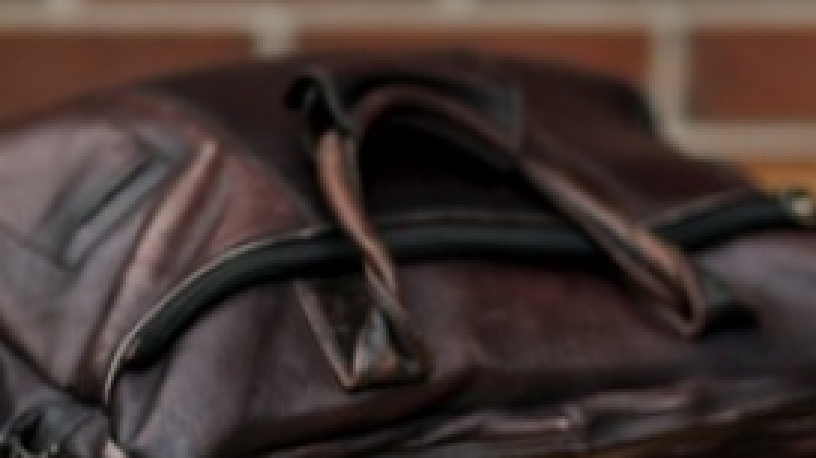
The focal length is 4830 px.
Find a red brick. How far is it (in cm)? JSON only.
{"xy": [503, 43], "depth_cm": 263.6}
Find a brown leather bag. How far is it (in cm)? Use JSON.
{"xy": [369, 318], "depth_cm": 183.4}
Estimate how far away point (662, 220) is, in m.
1.974
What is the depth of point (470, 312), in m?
1.879
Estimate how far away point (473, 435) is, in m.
1.865
